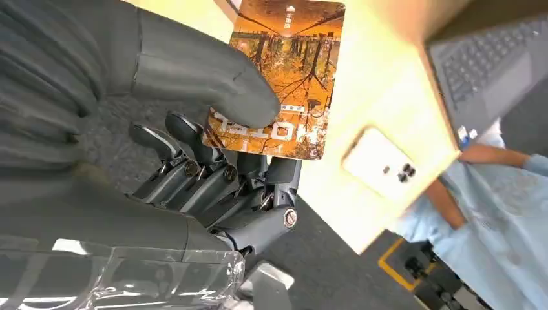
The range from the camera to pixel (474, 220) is 71.7 centimetres.
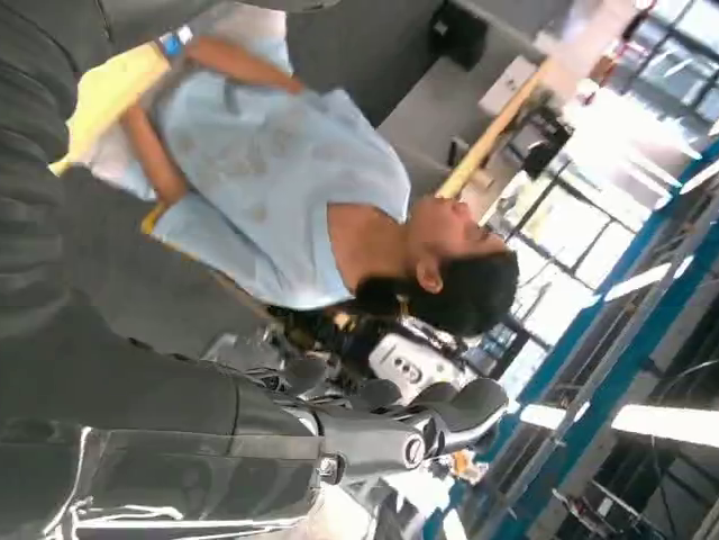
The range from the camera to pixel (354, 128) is 93.6 centimetres.
